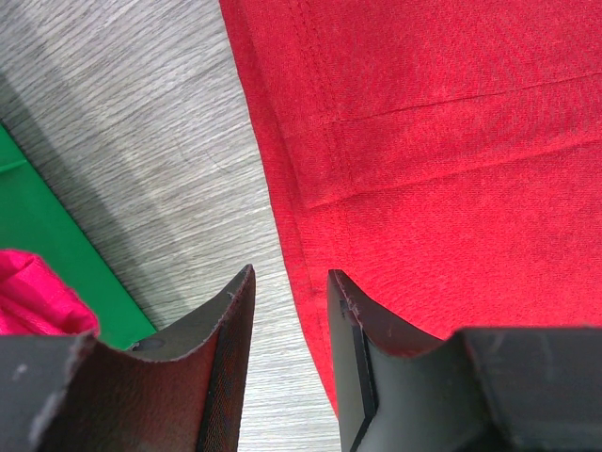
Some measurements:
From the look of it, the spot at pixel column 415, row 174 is 16 cm from the camera.
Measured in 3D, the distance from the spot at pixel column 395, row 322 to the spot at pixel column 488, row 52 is 11 cm.
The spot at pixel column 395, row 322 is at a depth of 9 cm.
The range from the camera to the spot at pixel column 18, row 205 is 18 cm.
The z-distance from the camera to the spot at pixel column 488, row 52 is 13 cm.
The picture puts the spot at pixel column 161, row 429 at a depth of 5 cm.
